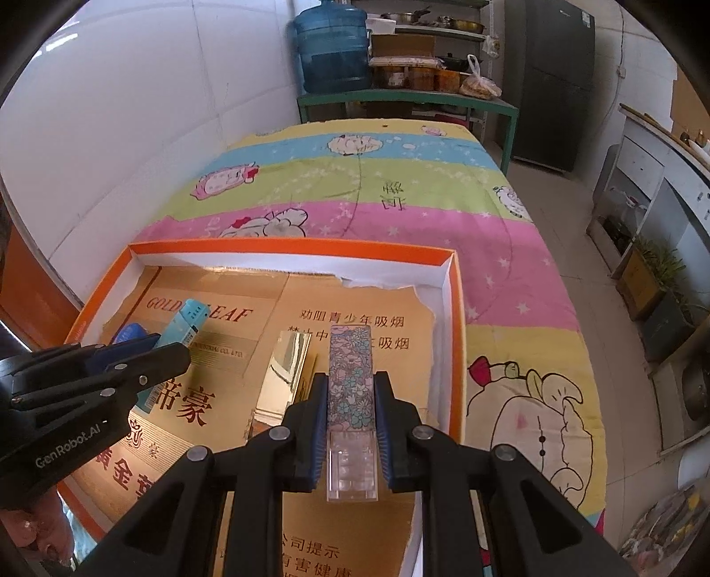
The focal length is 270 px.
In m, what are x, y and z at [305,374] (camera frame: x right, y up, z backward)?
(-0.025, -0.035, -0.141)

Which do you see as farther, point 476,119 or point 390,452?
point 476,119

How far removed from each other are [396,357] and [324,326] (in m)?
0.047

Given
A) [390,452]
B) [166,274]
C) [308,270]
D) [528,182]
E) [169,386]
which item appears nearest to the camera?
[390,452]

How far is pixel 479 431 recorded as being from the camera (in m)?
0.122

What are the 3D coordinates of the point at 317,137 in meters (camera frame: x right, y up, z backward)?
(-0.062, 0.301, -0.406)

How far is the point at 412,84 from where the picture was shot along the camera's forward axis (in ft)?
2.389

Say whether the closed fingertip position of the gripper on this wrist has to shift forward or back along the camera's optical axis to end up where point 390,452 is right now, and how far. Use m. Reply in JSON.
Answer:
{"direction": "back", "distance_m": 0.060}

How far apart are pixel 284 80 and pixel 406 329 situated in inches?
37.57

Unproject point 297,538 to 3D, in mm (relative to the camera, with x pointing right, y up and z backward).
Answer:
(-26, -109, -94)

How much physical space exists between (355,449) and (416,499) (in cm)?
4.3

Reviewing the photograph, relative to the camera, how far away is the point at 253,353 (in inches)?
6.14

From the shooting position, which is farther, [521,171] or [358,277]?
[521,171]

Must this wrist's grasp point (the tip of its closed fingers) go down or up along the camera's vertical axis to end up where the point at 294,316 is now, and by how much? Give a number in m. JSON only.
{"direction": "up", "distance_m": 0.032}

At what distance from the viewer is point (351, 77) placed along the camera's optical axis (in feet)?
2.362

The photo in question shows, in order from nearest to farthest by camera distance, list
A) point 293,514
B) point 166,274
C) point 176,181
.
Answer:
point 293,514
point 166,274
point 176,181

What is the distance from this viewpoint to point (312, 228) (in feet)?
0.758

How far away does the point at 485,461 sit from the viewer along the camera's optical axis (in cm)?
6.4

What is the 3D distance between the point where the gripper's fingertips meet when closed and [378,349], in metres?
0.030

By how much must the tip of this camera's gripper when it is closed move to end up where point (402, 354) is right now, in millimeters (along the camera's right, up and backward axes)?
(27, 12, -18)

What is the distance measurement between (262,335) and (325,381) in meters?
0.070

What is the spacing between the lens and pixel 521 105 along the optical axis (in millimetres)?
1153

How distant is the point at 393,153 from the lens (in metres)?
0.333

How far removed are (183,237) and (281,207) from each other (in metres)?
0.118

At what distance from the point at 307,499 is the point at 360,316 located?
10.9 centimetres

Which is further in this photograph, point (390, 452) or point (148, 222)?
point (148, 222)

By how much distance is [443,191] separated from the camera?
261 millimetres
